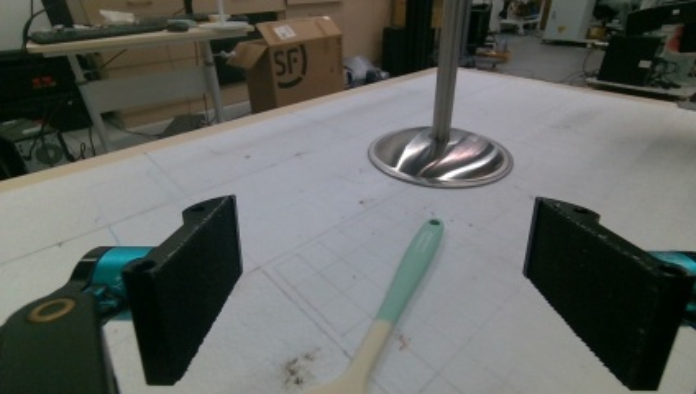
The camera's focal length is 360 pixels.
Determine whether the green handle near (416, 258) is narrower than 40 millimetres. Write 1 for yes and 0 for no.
1
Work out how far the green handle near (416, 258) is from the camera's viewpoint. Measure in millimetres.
237 millimetres
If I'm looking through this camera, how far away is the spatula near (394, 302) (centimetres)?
20.9 centimetres
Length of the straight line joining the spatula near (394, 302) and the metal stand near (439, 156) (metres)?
0.192 metres
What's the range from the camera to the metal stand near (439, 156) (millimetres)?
358 millimetres
